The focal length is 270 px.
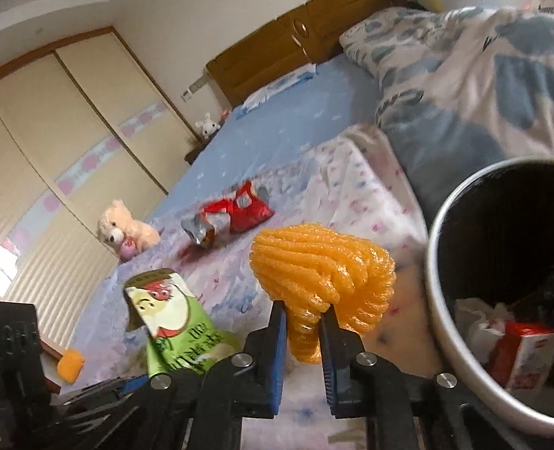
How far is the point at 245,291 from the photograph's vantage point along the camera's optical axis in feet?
0.865

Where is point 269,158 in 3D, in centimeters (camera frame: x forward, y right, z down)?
(79.1, -2.5, -20.1)

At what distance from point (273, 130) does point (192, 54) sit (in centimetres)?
176.1

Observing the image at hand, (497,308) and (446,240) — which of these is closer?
(446,240)

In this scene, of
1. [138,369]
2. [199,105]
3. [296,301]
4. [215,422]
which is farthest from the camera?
[199,105]

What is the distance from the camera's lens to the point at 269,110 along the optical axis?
4.601ft

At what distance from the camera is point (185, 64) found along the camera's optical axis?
2.103 meters

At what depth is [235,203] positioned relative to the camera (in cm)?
32.4

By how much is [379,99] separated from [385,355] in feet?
2.451

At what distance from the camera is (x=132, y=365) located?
29.3 centimetres

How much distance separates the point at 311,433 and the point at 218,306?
175mm

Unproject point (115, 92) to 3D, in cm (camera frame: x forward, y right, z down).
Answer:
(181.6, -144.5, -117.5)

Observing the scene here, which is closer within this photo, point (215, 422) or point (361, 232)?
point (215, 422)

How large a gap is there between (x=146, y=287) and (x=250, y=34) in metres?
2.352

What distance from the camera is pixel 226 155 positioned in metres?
1.196

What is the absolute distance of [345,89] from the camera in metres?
0.941

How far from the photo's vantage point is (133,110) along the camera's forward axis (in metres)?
1.970

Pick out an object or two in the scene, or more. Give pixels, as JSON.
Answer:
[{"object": "red-and-white carton", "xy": [528, 354]}, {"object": "orange foam-net fruit sleeve", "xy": [325, 276]}]
